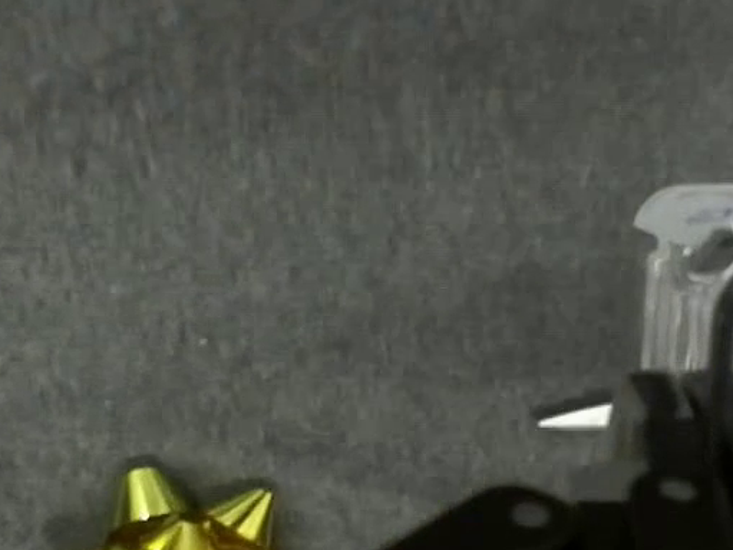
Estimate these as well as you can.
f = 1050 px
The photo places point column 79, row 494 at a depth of 280 mm.
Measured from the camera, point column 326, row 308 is 270 mm away.
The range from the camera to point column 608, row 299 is 276 mm.
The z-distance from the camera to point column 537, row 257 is 270 mm.
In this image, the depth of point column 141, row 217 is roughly 258 mm.
